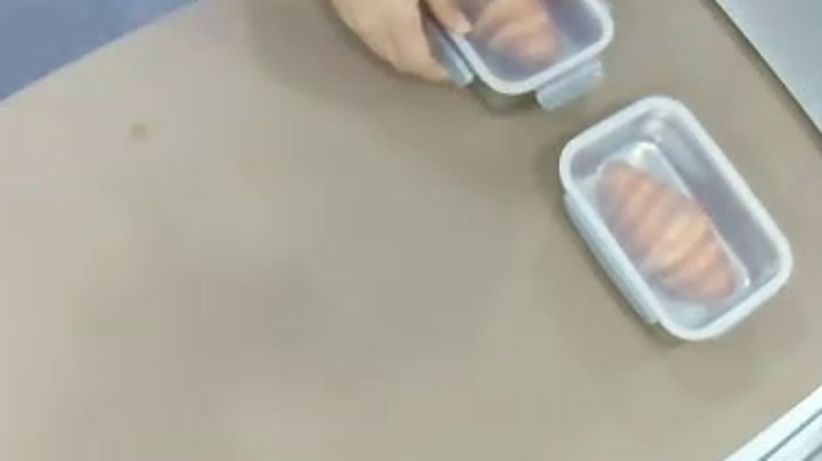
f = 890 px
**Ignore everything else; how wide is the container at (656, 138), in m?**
0.198

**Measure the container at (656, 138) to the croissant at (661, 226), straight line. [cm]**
8.3

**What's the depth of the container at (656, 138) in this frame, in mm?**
751

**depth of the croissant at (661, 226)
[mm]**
723

